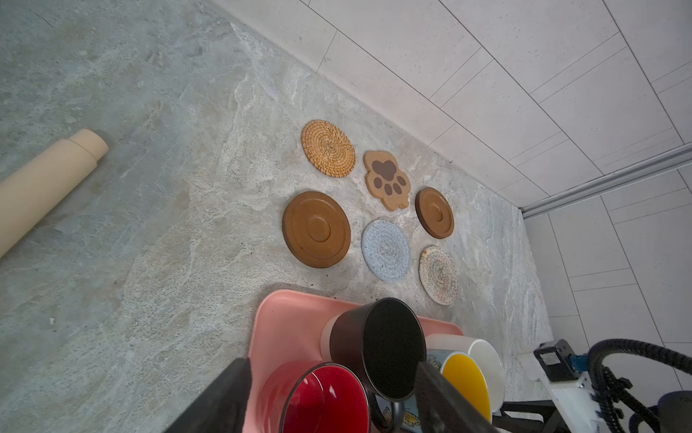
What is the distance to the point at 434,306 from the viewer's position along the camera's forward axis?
1.470 feet

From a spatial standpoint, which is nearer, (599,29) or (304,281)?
(304,281)

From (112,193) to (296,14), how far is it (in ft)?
1.32

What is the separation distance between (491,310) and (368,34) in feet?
1.91

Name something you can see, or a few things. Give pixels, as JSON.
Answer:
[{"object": "cream cylinder", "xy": [43, 179]}]

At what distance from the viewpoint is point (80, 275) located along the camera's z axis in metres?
0.21

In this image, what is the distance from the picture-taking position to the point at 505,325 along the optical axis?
549 millimetres

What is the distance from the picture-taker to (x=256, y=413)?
0.24 m

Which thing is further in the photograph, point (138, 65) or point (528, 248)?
point (528, 248)

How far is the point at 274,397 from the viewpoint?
215 millimetres

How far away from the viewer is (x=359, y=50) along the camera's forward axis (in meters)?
0.49

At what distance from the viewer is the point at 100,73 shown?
0.28 m

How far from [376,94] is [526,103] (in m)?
0.33

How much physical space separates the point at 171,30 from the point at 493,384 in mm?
653

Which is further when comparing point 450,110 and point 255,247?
point 450,110

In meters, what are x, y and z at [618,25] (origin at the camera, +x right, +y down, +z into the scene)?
(0.442, -0.289, 0.442)

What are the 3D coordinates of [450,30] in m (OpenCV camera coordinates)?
(0.183, -0.305, 0.459)

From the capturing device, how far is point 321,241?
35.5cm
